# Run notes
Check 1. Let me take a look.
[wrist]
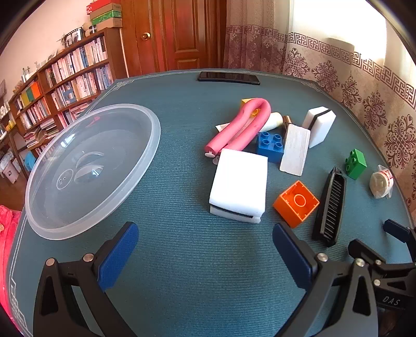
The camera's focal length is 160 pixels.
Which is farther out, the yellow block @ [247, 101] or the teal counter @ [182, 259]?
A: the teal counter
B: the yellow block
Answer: B
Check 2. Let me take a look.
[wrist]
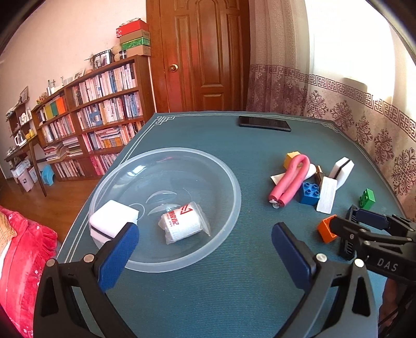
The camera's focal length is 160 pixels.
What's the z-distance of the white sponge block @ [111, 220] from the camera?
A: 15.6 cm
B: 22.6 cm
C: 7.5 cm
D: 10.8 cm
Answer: A
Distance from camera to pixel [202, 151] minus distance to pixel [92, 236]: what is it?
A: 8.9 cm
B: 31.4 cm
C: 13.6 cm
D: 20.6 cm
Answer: C
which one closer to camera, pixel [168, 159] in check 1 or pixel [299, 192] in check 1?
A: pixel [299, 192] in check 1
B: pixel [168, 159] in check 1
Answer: A
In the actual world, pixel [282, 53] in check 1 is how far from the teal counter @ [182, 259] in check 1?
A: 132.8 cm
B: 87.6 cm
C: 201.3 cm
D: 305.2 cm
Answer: B
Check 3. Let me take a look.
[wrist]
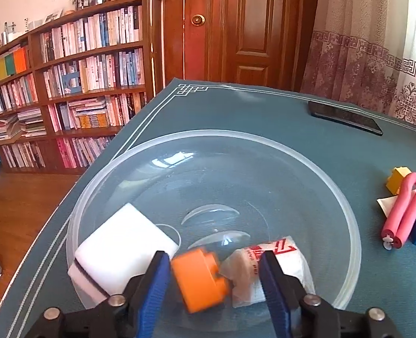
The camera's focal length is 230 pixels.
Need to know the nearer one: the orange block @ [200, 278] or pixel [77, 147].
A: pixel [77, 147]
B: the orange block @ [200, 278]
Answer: B
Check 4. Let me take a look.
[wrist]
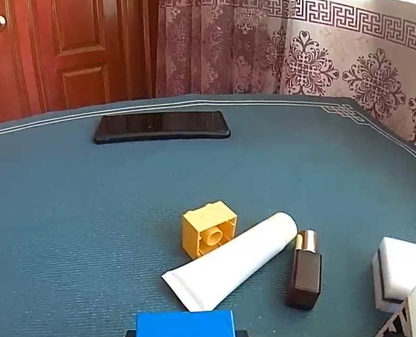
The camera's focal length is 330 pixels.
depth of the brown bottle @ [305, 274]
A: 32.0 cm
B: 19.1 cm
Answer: B
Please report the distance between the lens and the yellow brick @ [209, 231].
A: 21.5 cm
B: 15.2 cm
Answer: A
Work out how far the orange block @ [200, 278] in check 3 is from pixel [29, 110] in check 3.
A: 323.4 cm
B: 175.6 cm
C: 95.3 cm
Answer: B
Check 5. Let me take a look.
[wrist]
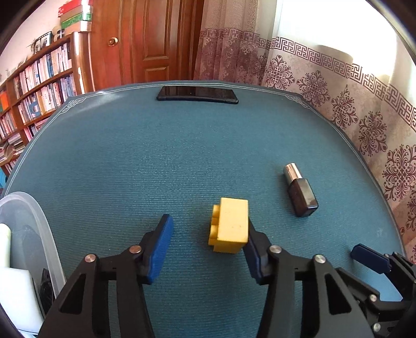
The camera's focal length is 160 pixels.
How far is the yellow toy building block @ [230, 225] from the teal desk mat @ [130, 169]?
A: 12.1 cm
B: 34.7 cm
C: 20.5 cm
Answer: A
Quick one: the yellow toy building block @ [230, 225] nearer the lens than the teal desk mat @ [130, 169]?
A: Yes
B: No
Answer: A
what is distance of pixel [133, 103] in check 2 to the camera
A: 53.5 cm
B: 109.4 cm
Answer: B
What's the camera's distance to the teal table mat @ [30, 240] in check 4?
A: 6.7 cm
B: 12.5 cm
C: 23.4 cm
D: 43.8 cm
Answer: C
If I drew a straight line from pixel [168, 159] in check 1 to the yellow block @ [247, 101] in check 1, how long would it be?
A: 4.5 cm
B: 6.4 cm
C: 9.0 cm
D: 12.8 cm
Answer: D
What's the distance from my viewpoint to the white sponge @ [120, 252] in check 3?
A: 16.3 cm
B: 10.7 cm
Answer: B
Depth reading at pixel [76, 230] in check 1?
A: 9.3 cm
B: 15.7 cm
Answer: A
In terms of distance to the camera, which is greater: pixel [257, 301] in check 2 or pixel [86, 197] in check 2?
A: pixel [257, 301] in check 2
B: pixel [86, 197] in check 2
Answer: B
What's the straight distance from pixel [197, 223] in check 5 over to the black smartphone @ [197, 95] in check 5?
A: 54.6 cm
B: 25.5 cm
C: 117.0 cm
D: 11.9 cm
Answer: B
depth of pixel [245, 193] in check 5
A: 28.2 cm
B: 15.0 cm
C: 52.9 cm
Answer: B
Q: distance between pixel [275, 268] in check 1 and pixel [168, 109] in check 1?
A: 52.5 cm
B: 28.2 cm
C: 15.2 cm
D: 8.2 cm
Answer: B
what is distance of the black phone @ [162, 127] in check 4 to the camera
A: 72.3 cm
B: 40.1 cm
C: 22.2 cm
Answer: B
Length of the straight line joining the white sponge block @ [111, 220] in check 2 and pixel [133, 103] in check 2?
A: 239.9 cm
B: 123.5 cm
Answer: B
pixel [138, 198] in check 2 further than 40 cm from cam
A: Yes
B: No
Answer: B
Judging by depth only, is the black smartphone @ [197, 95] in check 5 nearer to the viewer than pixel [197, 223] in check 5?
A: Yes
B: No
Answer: B
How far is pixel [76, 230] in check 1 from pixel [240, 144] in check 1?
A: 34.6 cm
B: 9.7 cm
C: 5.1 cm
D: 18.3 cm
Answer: D
